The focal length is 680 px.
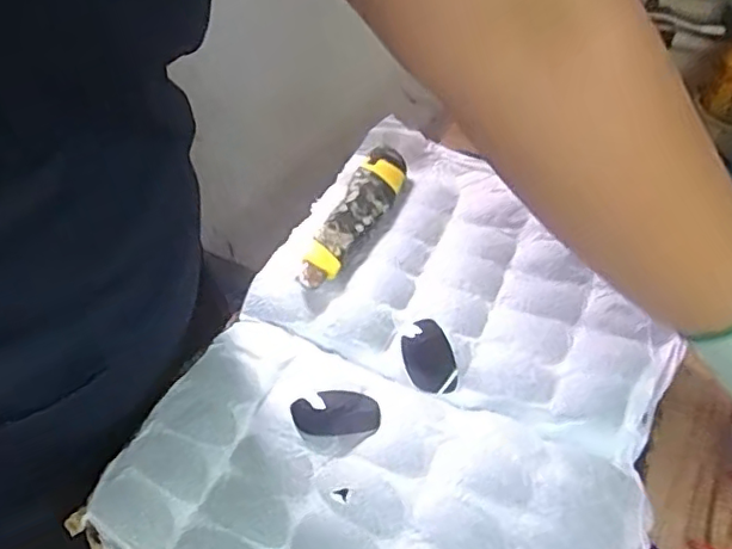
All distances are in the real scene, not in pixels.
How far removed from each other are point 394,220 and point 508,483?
0.24 m

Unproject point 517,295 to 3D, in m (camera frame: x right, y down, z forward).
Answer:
(0.107, 0.016, 0.502)

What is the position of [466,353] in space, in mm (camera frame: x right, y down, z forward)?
(68, 55, 474)

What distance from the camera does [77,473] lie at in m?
0.47

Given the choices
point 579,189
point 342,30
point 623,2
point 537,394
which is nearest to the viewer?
point 623,2

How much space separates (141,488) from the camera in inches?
14.96

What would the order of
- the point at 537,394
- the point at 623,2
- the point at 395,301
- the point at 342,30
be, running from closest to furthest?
the point at 623,2, the point at 537,394, the point at 395,301, the point at 342,30

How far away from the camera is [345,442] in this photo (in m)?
0.42

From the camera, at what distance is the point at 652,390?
0.45 meters

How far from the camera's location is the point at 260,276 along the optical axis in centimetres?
50.9

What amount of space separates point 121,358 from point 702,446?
0.45 meters

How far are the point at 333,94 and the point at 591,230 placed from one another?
0.77m

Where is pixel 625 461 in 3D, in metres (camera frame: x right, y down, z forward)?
(0.159, 0.117, 0.433)

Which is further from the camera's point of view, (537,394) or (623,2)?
(537,394)

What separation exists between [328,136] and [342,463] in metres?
0.80

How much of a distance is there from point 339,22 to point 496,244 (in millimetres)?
657

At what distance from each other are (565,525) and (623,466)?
7.4cm

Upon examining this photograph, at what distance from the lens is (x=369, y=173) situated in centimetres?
55.8

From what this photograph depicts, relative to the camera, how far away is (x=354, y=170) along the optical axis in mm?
574

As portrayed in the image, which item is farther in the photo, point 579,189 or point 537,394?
point 537,394

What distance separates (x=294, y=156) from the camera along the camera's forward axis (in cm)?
116.0

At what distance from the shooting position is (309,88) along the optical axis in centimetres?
112.1

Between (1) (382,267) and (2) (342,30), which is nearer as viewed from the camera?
(1) (382,267)
